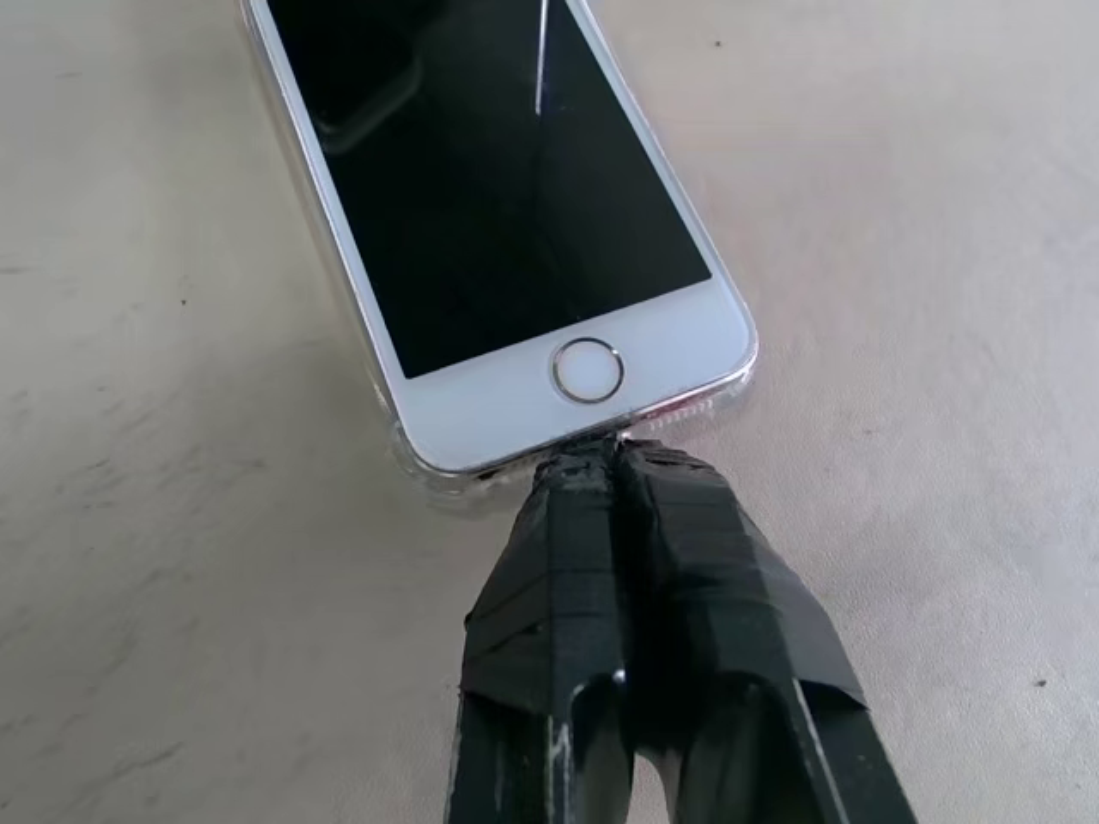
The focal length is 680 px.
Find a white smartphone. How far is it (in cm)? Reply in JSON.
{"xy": [546, 299], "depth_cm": 10.6}
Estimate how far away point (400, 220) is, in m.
0.109
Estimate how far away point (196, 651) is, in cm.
9.6
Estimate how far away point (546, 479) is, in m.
0.082
